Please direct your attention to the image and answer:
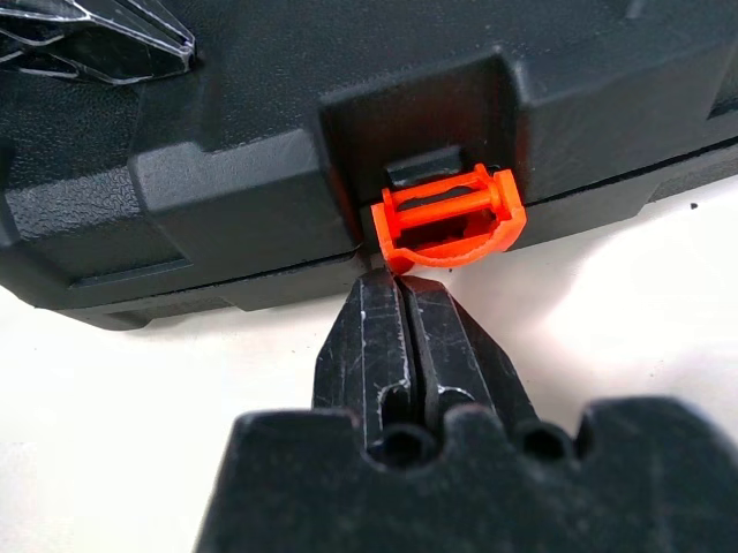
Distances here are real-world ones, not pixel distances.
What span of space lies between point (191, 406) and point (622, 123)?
4.83 inches

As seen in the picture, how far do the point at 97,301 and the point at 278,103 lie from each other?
0.067 meters

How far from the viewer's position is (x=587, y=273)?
0.376 feet

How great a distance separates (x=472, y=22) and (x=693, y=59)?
0.035 metres

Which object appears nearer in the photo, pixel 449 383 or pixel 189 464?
pixel 449 383

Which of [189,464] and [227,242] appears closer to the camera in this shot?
[227,242]

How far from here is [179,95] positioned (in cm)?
9.4

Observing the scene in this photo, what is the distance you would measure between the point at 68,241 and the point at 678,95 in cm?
11.6

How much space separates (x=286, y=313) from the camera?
135 millimetres

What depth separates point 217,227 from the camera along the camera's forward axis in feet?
0.287

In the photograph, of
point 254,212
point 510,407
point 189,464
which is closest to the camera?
point 510,407

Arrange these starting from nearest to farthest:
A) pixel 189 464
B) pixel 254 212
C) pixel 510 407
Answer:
1. pixel 510 407
2. pixel 254 212
3. pixel 189 464

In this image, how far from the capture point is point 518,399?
0.066 metres

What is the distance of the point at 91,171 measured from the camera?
0.091 metres

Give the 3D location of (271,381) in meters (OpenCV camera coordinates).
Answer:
(-0.026, 0.030, 0.127)

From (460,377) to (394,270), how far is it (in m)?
0.045

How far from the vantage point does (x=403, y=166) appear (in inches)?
3.59

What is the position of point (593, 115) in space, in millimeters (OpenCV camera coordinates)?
(38, -26, 76)

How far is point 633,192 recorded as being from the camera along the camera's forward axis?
10.0cm

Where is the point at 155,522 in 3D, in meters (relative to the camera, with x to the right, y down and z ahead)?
(-0.053, 0.063, 0.116)

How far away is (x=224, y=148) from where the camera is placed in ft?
0.263

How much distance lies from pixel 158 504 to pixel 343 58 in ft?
0.380
